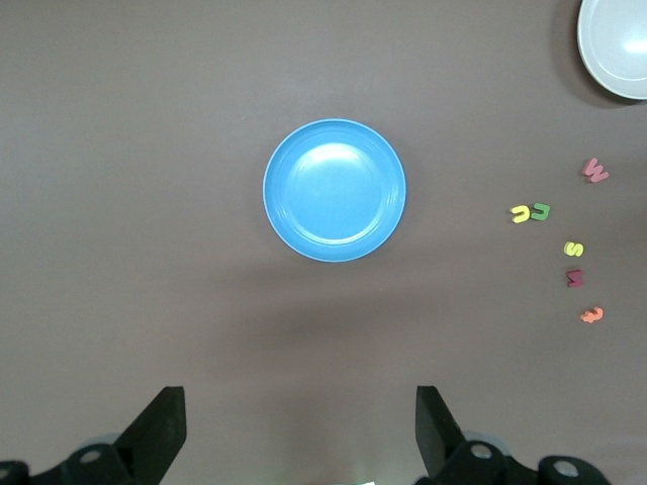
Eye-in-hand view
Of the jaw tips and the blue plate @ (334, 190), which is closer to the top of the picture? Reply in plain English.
The blue plate @ (334, 190) is closer to the top edge than the jaw tips.

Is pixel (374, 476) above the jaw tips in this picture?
No.

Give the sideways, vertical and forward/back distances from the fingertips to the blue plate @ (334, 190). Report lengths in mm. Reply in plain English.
To get to the blue plate @ (334, 190): 20 mm to the right, 108 mm up and 407 mm forward.

